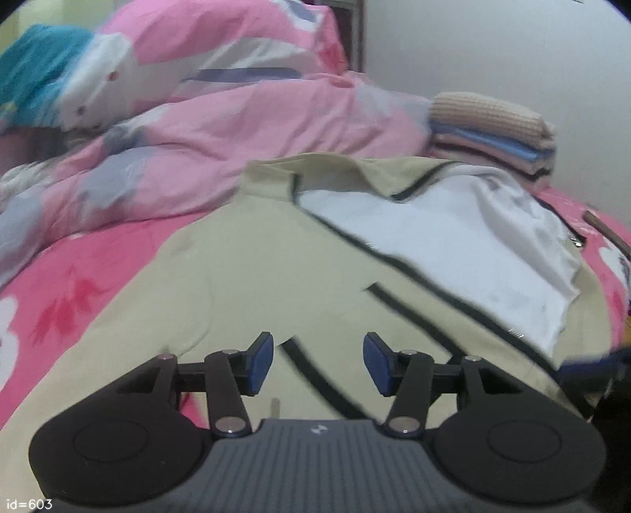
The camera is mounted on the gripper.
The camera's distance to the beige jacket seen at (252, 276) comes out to 319 mm.
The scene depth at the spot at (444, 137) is 629 mm.
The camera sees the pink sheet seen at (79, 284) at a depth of 318 mm.
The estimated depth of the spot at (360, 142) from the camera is 550 mm.
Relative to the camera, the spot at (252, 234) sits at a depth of 373 mm.
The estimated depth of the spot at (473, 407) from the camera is 63 mm.
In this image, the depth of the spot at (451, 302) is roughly 283 mm.
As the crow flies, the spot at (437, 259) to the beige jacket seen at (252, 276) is 221 mm.
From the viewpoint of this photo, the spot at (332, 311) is 282 mm away.
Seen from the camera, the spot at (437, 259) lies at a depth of 342 mm.
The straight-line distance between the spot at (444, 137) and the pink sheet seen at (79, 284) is 803 mm.
